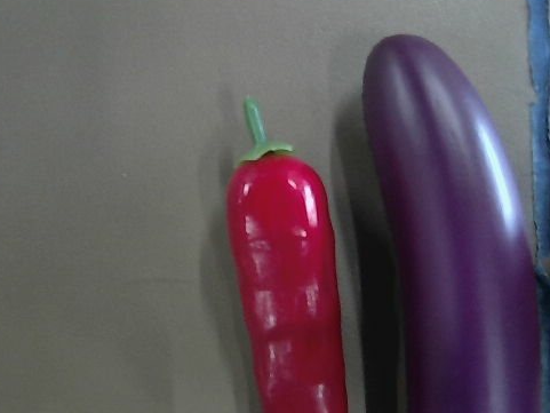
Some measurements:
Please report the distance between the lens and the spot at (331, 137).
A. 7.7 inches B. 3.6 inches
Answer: A
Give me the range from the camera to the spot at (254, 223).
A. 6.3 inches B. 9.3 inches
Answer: A
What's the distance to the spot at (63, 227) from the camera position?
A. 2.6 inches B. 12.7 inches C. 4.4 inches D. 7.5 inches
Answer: D
